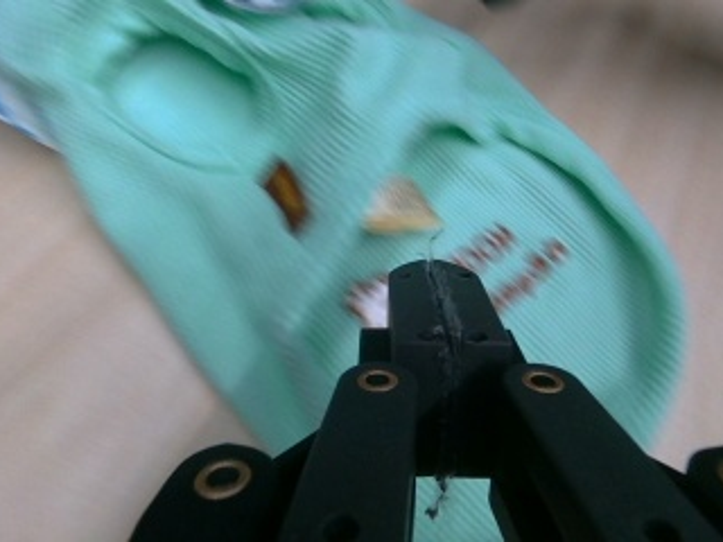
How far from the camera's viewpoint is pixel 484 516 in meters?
0.120

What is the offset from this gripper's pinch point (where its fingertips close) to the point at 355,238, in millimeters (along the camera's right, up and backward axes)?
(-17, 18, -50)

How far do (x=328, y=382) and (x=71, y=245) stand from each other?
0.093m

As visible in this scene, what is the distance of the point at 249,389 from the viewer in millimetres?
147

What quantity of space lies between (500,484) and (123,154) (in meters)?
0.154

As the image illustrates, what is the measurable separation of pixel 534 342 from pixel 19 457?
0.504ft

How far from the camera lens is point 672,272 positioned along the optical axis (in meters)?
0.178

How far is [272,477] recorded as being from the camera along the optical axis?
0.180 feet

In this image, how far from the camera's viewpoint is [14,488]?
0.426 feet

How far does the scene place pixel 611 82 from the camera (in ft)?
0.733

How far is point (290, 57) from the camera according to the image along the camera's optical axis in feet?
0.567

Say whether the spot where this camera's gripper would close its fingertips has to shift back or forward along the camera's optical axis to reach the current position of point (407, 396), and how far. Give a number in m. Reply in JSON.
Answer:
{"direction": "back", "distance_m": 0.048}

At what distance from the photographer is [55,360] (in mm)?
144

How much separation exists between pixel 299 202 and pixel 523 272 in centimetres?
8.3

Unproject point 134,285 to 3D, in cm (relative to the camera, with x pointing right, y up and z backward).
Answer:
(-7.1, -0.5, -15.6)

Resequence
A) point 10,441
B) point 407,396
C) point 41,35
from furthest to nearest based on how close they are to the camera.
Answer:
point 41,35 > point 10,441 > point 407,396

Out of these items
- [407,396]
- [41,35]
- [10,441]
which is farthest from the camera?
[41,35]

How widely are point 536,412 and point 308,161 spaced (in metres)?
0.128

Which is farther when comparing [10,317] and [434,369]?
[10,317]

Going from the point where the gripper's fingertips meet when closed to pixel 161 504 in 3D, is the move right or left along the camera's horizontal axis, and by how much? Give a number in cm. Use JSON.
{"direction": "left", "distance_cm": 3.6}

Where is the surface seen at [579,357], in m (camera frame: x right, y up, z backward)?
(0.074, -0.030, -0.163)

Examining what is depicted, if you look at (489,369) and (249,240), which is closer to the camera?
(489,369)

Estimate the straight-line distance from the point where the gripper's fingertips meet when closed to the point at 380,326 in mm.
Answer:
44

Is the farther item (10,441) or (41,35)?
(41,35)

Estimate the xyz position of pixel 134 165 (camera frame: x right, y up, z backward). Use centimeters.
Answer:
(-7.5, 3.5, -16.6)

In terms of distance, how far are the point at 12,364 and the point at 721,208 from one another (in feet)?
0.862

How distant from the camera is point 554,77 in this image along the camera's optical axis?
0.220 metres
